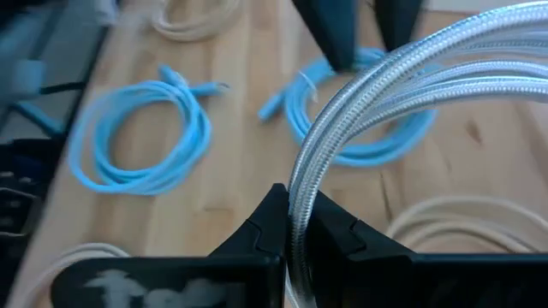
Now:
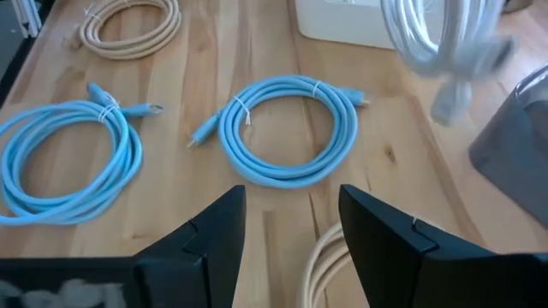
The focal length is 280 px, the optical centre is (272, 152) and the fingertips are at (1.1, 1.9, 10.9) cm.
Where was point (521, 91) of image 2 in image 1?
out of view
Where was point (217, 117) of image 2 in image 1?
[283, 96]
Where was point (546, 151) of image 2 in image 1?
out of view
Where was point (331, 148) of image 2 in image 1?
[405, 128]
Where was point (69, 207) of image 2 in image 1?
[148, 180]
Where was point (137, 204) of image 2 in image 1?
[207, 179]
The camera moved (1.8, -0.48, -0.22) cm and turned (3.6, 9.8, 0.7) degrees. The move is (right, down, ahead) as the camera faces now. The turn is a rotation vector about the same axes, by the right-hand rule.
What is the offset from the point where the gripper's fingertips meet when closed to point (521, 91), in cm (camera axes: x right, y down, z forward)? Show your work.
Match in image 1: out of view, so can't triangulate
Depth by eye: about 19.9 cm
Right of the camera: about 17.9 cm
Down from the camera: about -4.4 cm
From the fingertips = (right, down, depth) - fingertips = (17.9, -4.4, 19.9) - (1.1, 1.9, 10.9) = (16.8, -6.3, 9.0) cm
Between the fingers? no
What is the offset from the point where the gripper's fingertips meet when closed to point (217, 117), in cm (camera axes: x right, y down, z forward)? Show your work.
Match in image 1: (283, 96)
Lens distortion: small
Without the rotation = (283, 96) rotated by (-3.6, -9.8, -0.7) degrees = (234, 114)
Shift in x = 234 - 217 = 17 px
Pixels from centre = 234 - 272 = -38 px
Depth = (focal length * move right - pixels from centre * move ahead) / shift = (280 * 1.8 - (-38) * (-0.22)) / 17 = (504 - 8.36) / 17 = 495.64 / 17 = 29.2 cm
Right of the camera = (x - centre x) * depth / focal length = (217 - 272) * 29.2 / 280 = -5.7 cm
Down from the camera = (y - centre y) * depth / focal length = (117 - 152) * 29.2 / 280 = -3.6 cm
From the fingertips = (right, down, depth) - fingertips = (-5.7, -3.6, 29.2) - (1.1, 1.9, 10.9) = (-6.8, -5.5, 18.3) cm
Between the fingers? no
